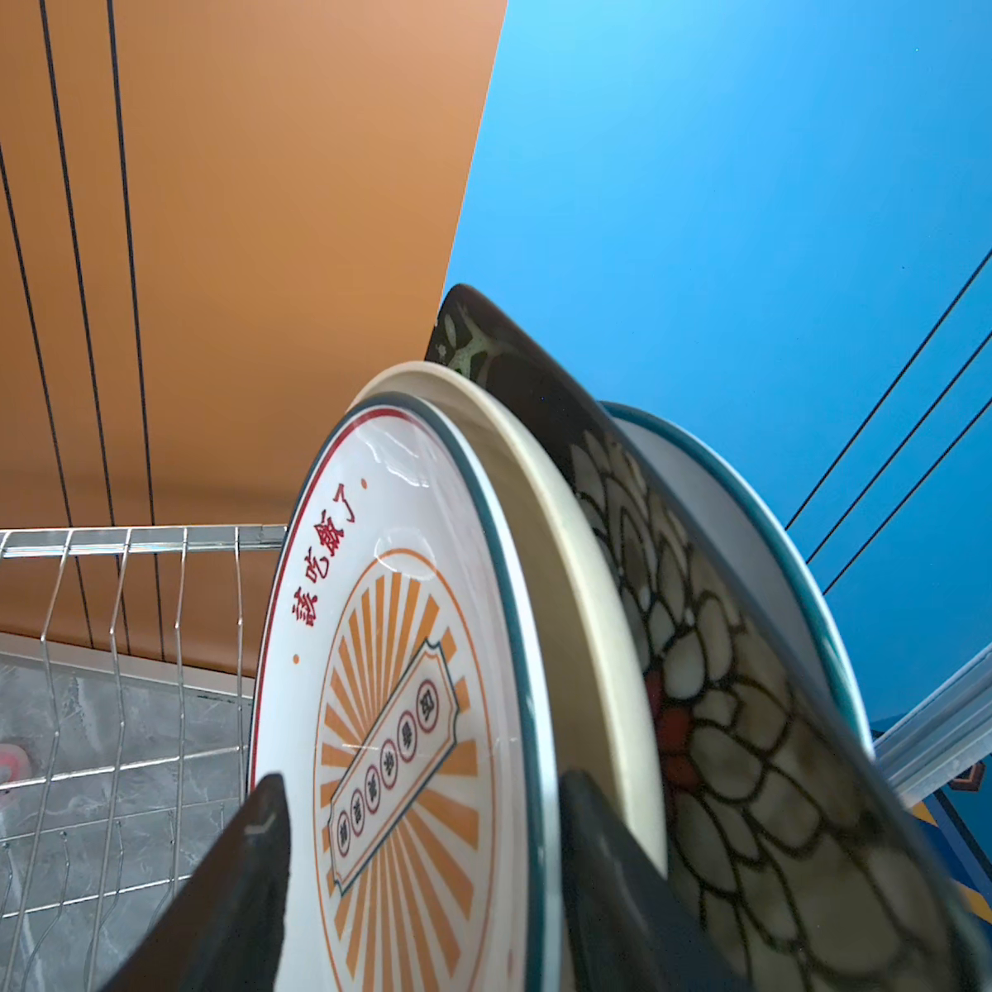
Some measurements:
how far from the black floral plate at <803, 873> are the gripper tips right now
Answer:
5.9 centimeters.
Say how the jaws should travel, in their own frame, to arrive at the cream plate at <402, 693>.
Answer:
0.5 centimeters left / 4.5 centimeters down / 6.4 centimeters forward.
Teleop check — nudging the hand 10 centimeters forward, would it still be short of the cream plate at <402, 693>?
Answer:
No.
